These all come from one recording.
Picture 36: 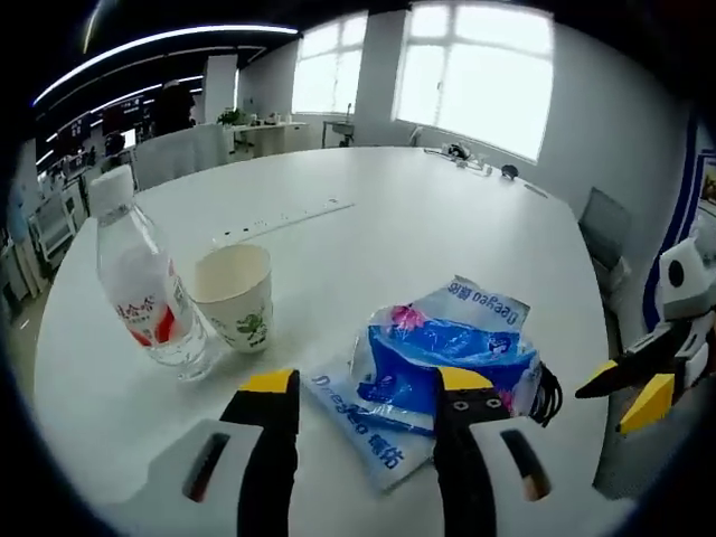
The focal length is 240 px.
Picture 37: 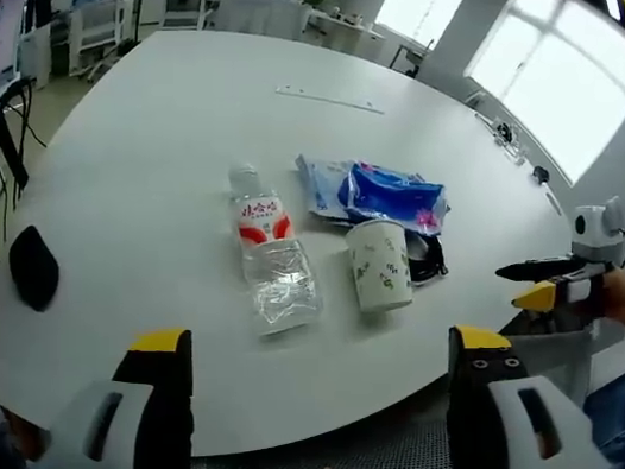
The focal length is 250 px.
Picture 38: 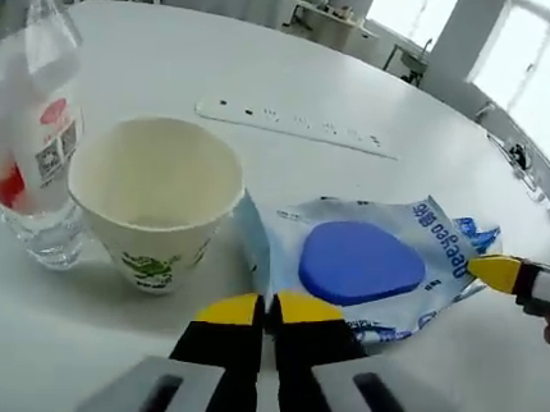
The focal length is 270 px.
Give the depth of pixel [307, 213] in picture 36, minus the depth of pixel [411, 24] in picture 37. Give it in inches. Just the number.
-83.4
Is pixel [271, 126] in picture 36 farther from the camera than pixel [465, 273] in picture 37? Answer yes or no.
yes
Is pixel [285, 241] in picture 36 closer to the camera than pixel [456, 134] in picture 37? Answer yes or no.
yes
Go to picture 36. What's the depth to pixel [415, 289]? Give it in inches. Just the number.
11.3
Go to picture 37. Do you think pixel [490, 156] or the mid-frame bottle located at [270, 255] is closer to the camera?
mid-frame bottle located at [270, 255]
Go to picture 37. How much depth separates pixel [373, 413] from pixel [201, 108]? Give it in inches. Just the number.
6.9
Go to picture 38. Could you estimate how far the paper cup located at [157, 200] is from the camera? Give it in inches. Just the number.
5.6
